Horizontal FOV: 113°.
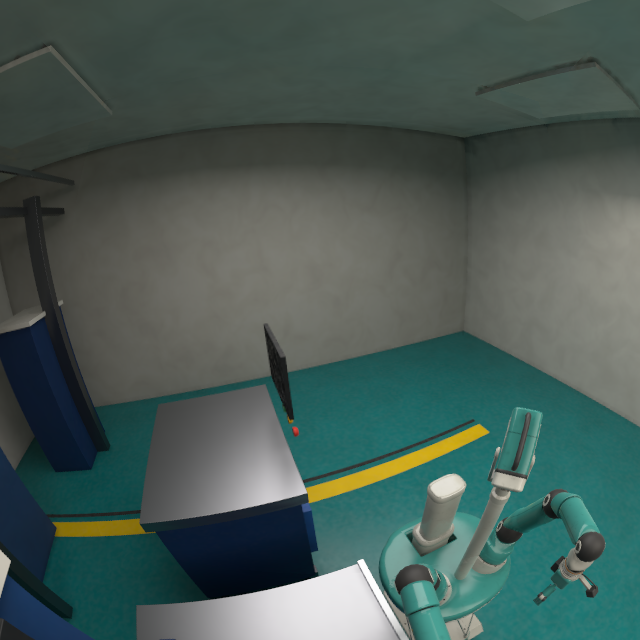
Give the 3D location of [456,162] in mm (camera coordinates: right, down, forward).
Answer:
(2100, -2423, 4264)

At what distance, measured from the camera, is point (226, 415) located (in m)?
1.82

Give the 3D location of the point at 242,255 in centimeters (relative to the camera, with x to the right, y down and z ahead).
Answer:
(-92.8, -77.3, 374.6)

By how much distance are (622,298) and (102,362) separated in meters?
6.24

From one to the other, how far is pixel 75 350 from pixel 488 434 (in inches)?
194.32

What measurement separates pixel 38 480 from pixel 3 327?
1691 millimetres

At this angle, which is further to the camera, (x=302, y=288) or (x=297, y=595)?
(x=302, y=288)

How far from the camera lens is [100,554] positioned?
5.320ft

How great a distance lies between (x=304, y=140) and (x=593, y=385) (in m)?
4.65

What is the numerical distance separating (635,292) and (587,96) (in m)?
2.02

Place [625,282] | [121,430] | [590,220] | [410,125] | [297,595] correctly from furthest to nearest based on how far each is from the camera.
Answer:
[410,125]
[121,430]
[590,220]
[625,282]
[297,595]

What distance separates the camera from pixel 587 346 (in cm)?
293.7

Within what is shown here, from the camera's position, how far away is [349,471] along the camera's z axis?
2.59 metres

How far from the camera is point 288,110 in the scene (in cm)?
290.8

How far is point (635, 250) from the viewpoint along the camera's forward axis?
2.14 meters

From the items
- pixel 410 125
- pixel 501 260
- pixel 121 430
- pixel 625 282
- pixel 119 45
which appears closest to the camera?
pixel 119 45

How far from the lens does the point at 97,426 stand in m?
2.72

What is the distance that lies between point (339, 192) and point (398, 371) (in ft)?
8.06

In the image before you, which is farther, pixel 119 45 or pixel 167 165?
pixel 167 165

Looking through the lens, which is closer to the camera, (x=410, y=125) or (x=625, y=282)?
(x=625, y=282)

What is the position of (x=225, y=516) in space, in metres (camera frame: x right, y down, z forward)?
(-0.400, 0.831, 1.153)

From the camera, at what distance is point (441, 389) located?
366.1cm

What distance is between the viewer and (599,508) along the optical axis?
5.206ft
